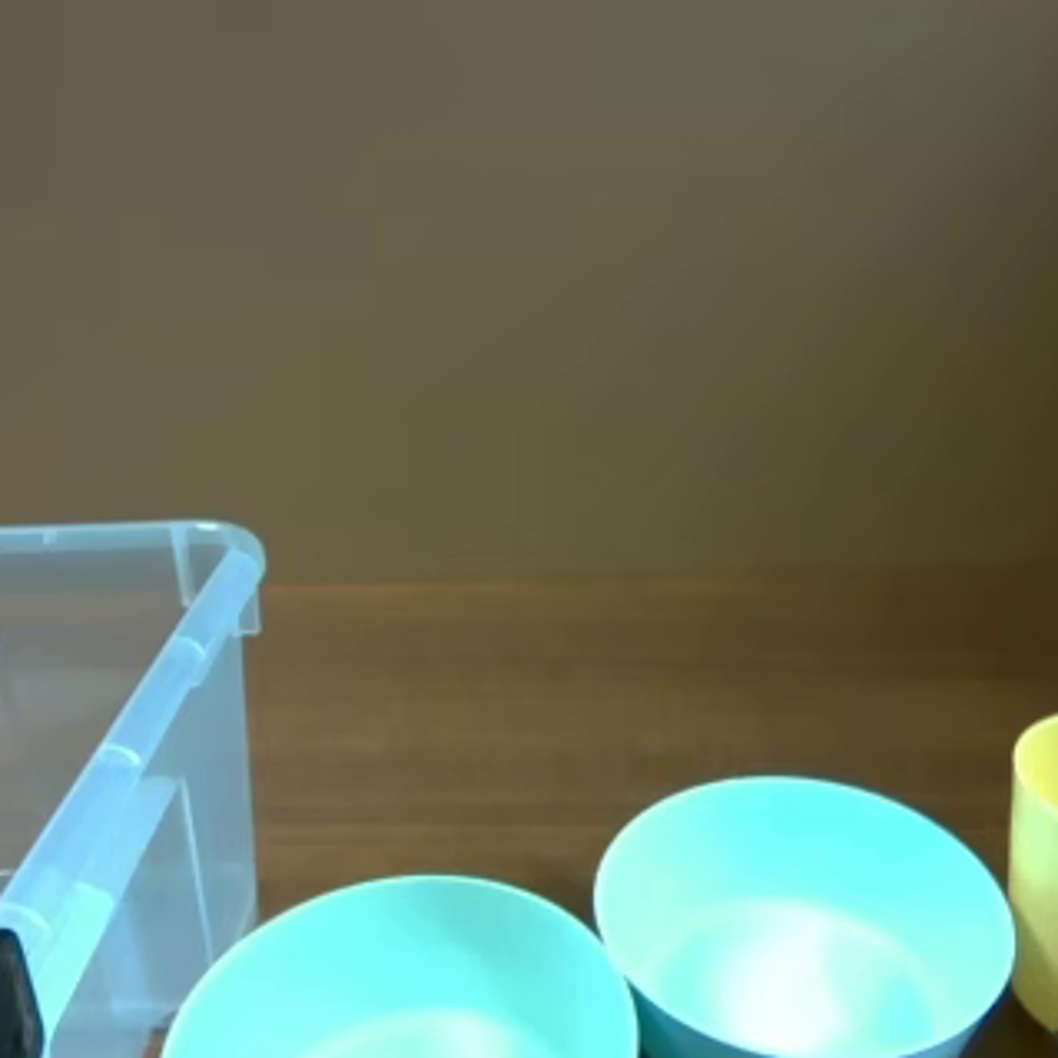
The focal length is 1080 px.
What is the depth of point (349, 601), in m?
0.61
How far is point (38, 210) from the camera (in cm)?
53.9
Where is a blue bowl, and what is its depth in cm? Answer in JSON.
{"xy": [804, 917], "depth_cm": 36.8}
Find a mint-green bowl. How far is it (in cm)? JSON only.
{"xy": [399, 1056], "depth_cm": 31.7}
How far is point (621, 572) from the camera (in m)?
0.65
